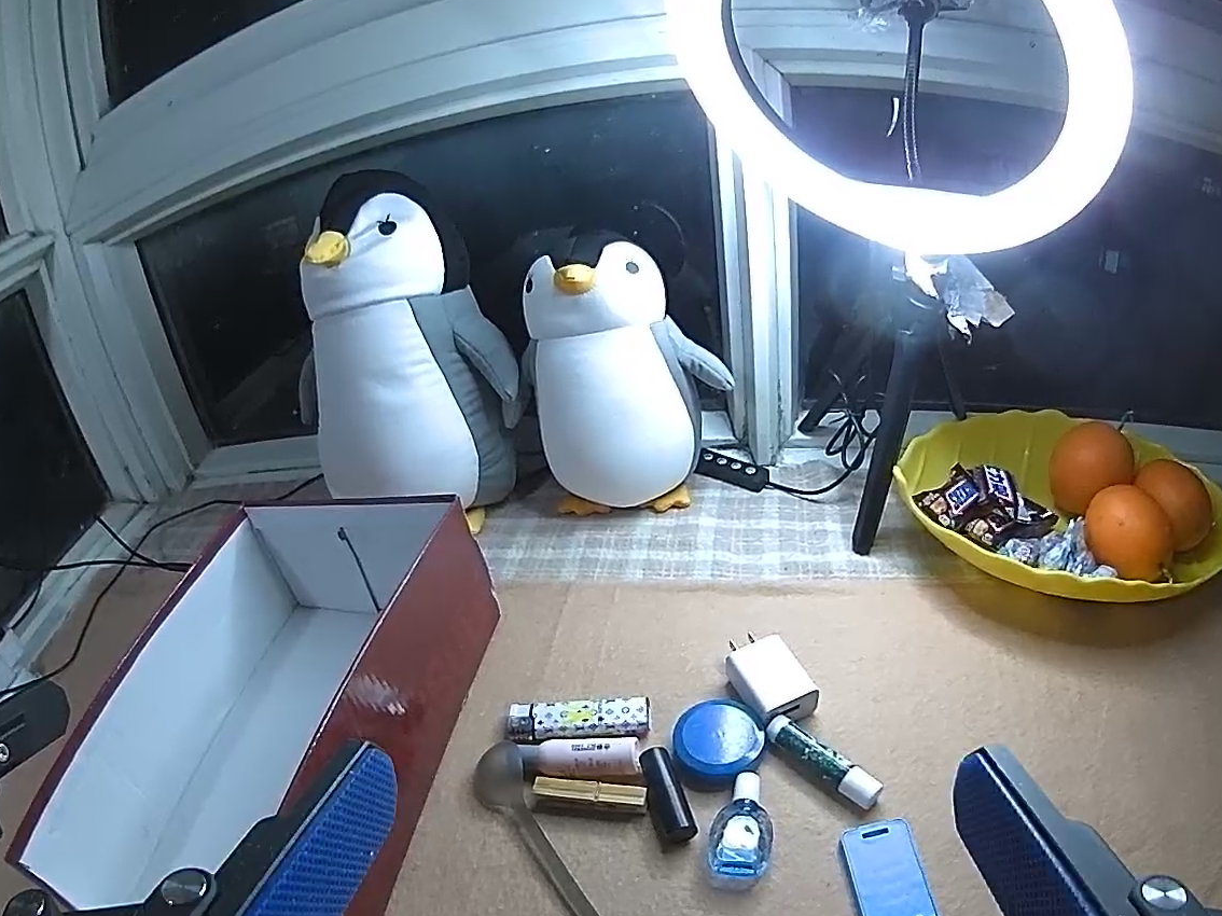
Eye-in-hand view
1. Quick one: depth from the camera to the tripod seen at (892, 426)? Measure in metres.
roughly 0.429 metres
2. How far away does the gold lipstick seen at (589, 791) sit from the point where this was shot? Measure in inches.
roughly 12.7 inches
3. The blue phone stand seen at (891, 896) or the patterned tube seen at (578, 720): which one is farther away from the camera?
the patterned tube
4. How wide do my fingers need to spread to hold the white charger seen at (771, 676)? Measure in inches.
roughly 2.1 inches
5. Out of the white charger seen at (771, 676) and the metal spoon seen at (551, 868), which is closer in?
the metal spoon
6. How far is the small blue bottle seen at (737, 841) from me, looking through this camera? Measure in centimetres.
roughly 28.9 centimetres
